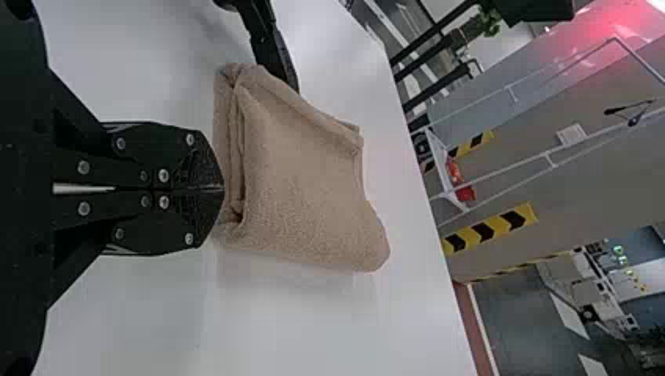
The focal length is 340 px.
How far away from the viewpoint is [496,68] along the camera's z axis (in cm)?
255.4

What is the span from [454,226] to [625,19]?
1.645m

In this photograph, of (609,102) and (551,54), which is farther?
(551,54)

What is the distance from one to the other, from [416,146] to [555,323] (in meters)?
4.217

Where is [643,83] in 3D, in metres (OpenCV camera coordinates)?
(1.638, -0.551, 1.808)

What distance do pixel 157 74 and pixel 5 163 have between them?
0.229m

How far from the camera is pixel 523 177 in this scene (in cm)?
205.3

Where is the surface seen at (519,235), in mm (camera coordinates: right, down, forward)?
(1152, 312, 2141)

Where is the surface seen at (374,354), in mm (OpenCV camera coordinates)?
(36, 168, 339)

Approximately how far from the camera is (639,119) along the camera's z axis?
1.495 m

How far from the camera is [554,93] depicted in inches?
83.56

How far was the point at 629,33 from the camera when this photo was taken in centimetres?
202.9

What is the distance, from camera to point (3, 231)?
9.5 cm

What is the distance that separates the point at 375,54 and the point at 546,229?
185.2 centimetres

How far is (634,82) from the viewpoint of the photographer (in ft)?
6.040

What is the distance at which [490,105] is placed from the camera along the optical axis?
95.06 inches

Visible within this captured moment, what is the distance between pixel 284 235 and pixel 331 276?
9.1 cm

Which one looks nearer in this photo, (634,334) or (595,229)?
(595,229)

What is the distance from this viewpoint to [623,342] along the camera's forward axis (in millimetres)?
10204

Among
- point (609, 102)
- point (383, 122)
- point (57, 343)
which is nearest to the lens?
point (57, 343)

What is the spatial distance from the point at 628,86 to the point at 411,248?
2.107m

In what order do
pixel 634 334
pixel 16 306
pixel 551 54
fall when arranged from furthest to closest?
1. pixel 634 334
2. pixel 551 54
3. pixel 16 306
